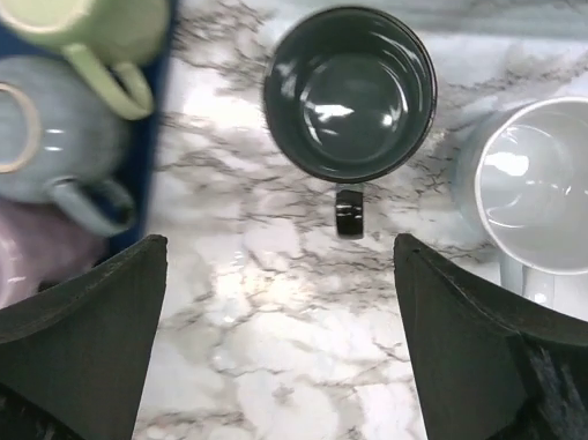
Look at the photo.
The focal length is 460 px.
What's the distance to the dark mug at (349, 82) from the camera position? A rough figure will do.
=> About 31 centimetres from the camera.
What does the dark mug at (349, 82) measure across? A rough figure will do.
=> My estimate is 9 centimetres.
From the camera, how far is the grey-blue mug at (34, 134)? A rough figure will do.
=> About 26 centimetres.
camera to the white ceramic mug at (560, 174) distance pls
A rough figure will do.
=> The depth is 30 centimetres.
